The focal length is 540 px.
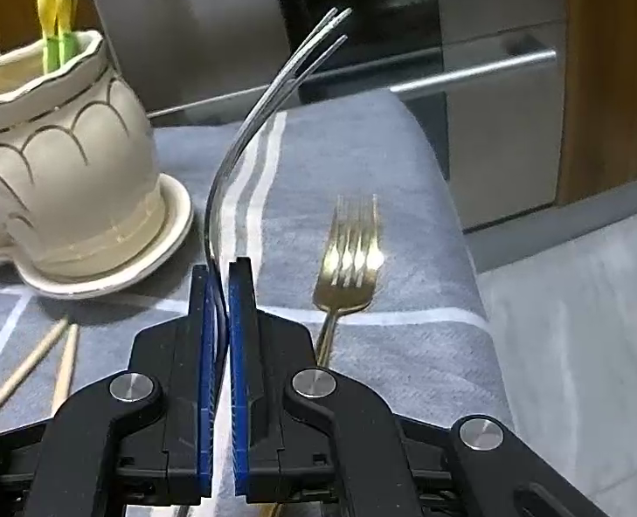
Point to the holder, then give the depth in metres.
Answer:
(46, 173), 0.194 metres

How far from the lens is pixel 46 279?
0.24 meters

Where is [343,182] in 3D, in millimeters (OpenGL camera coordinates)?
(14, 42, -300)

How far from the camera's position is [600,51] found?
675mm

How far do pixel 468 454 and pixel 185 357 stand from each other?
50 millimetres

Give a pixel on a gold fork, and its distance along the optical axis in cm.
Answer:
(344, 260), 24.8 cm

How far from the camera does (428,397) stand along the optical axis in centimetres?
19.2

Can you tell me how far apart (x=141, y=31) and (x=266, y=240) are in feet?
1.29

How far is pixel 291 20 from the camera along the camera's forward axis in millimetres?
564

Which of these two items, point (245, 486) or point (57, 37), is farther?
point (57, 37)

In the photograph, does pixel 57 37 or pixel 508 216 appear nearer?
pixel 57 37

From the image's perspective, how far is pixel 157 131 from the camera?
1.251 feet

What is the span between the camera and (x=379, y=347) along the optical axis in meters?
0.21

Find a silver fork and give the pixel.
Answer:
(273, 94)

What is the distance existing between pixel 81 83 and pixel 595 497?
0.73 metres

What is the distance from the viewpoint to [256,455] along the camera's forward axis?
7.6cm

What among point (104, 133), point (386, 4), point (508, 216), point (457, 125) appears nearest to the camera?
point (104, 133)

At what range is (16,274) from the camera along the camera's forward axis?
279 mm

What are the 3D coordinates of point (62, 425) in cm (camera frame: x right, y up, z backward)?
(-3.7, -2.7, -7.2)

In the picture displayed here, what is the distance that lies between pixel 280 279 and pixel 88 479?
0.19 metres
